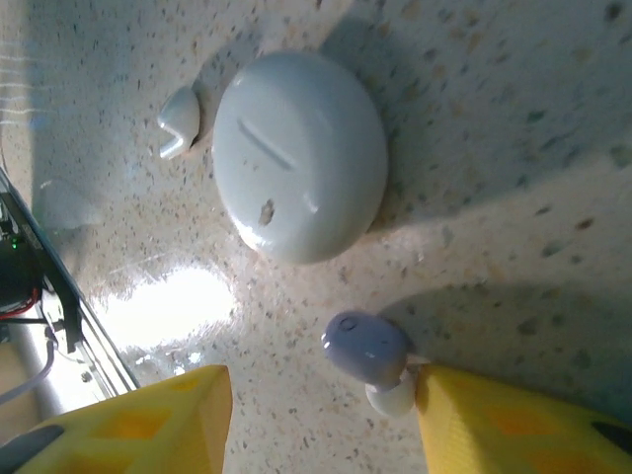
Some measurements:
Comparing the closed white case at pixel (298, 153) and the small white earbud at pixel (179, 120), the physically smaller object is the small white earbud.
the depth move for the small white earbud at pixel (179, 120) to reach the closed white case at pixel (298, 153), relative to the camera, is closer
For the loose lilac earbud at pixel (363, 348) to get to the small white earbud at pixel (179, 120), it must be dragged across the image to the left.
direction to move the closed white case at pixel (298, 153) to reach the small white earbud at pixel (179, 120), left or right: left
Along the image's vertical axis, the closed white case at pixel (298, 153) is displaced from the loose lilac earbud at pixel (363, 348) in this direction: up.
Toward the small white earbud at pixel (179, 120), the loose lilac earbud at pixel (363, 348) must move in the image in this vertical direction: up.
